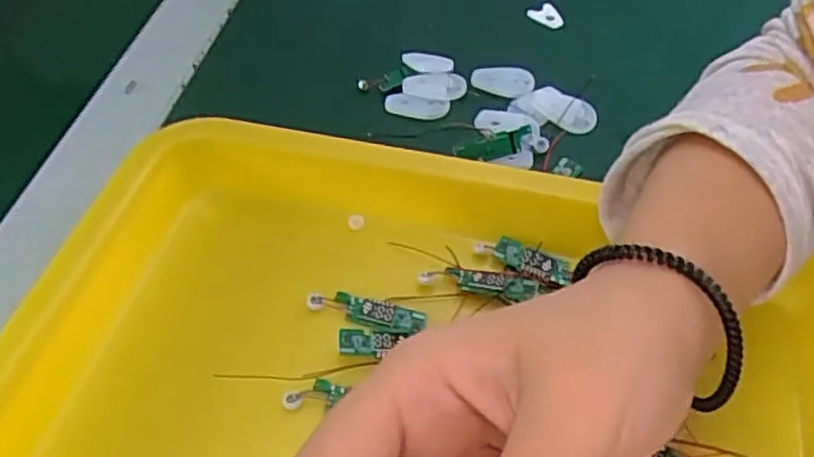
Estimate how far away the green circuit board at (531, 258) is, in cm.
31.6
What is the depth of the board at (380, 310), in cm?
30.6
